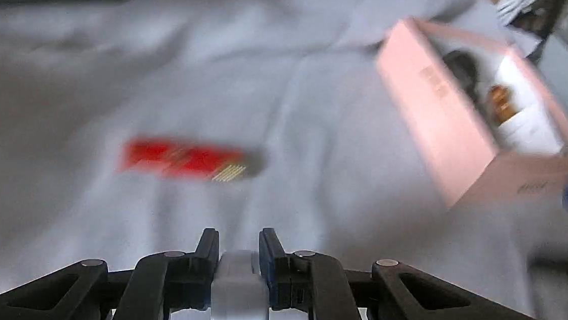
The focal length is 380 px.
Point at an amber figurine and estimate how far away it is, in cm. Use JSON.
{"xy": [504, 105], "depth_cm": 36.1}
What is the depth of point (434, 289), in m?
0.076
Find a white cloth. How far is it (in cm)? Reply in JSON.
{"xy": [32, 126], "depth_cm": 24.4}
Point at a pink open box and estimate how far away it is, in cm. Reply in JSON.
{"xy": [456, 111], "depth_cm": 27.4}
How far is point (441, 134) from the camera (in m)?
0.294
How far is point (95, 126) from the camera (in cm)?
27.1
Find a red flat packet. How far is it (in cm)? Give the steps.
Position in the image: (184, 160)
Edges: (123, 151), (251, 168)
Apparent size = √((251 - 123)² + (168 - 151)²) = 129 px
Real size ≈ 9.2 cm
Depth = focal length × real size / apparent size = 380 × 9.2 / 129 = 27.1 cm
